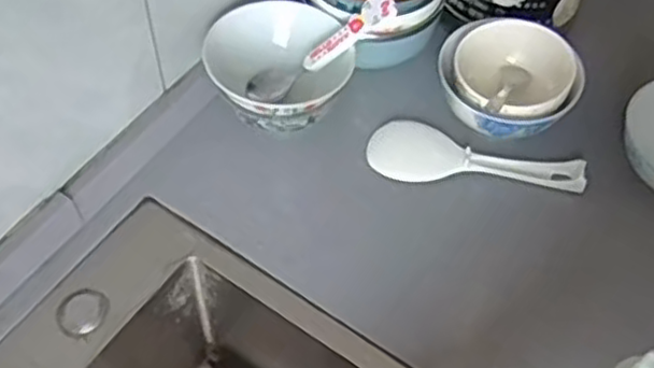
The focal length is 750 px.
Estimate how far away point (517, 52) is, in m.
0.659
